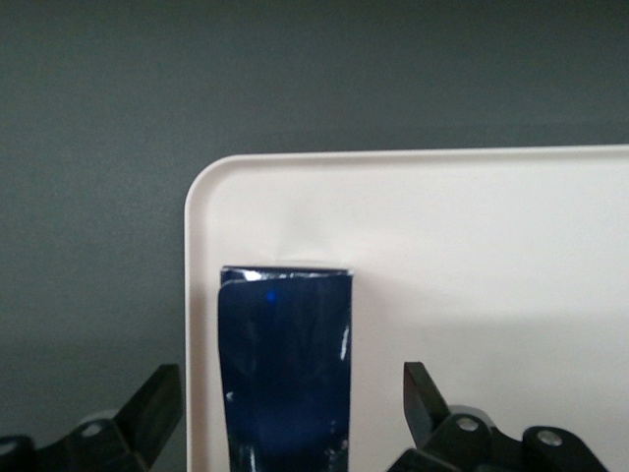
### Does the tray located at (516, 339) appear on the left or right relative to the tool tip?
right

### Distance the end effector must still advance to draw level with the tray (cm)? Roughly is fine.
4 cm

